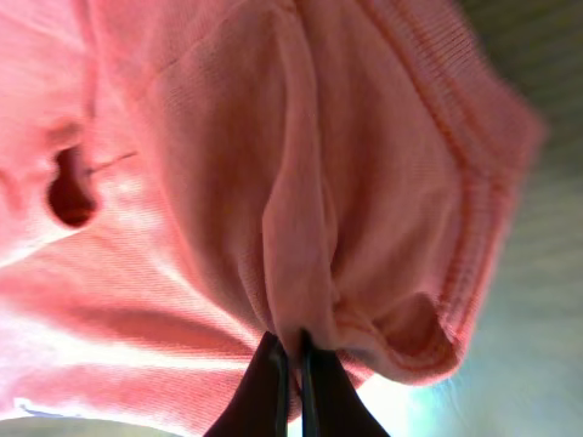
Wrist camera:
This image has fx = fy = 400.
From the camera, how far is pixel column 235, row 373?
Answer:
14.0 centimetres
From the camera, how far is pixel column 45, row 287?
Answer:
15.0 centimetres
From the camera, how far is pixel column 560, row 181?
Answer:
10.8 centimetres
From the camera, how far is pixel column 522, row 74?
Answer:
10.0 centimetres
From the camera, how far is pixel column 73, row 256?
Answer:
14.2 centimetres
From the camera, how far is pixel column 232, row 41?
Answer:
10.4 centimetres
